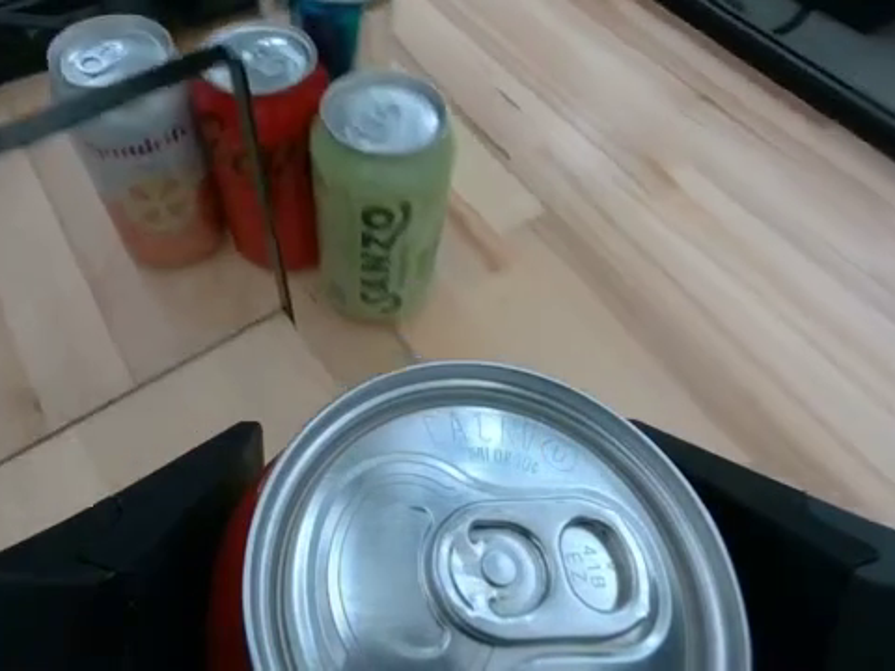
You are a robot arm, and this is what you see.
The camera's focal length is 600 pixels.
Operator: Up or down in my own frame, to aim at the red cola can at <288, 150>?
A. up B. down
Robot: A
Operator: How far forward along the approach axis does the green can at <383, 178> sit relative to the gripper's fingertips?
A. 16.1 cm B. 61.5 cm C. 120.4 cm D. 31.4 cm
Robot: A
Operator: What distance lies between the white can at <133, 138> and the tips of the gripper?
A. 15.8 cm B. 23.8 cm C. 10.5 cm
Robot: B
Operator: How far must I push the gripper forward so the fingertips line up with the red cola can at <288, 150>?
A. 19.8 cm B. 4.2 cm C. 9.1 cm
Robot: A
